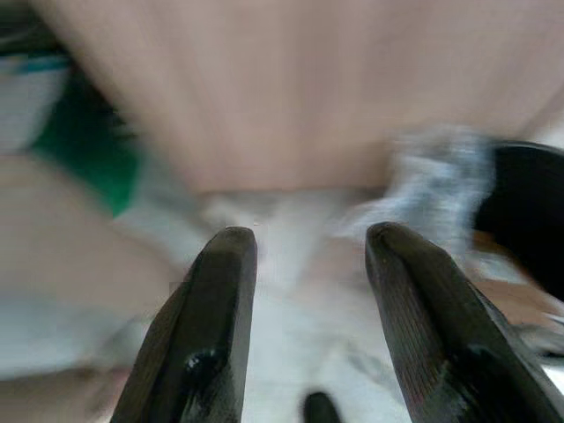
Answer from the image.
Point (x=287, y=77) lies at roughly 40 centimetres from the camera.
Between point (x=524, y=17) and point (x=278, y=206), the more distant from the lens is point (x=278, y=206).
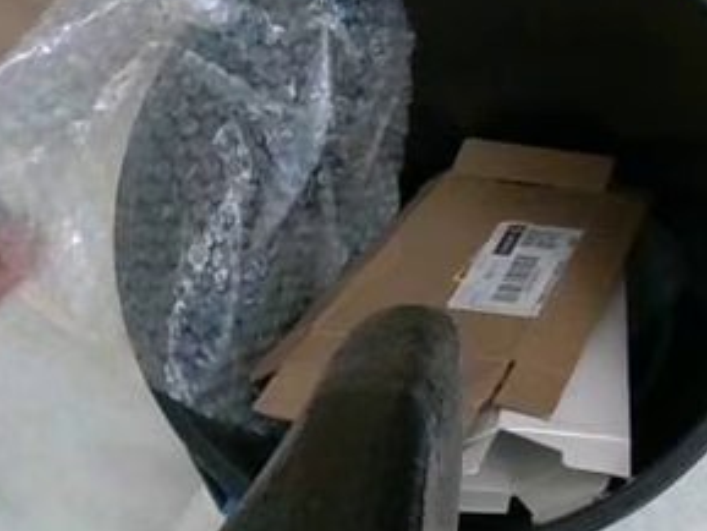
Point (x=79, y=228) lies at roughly 44 centimetres from the camera.
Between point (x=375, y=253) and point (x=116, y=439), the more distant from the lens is point (x=116, y=439).
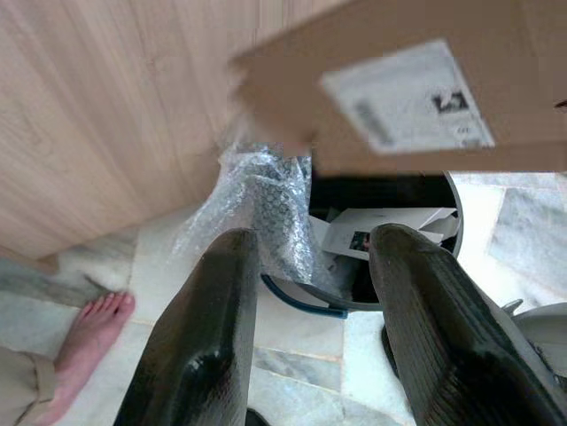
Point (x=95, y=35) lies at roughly 30 centimetres from the camera.
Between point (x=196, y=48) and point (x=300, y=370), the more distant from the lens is point (x=300, y=370).
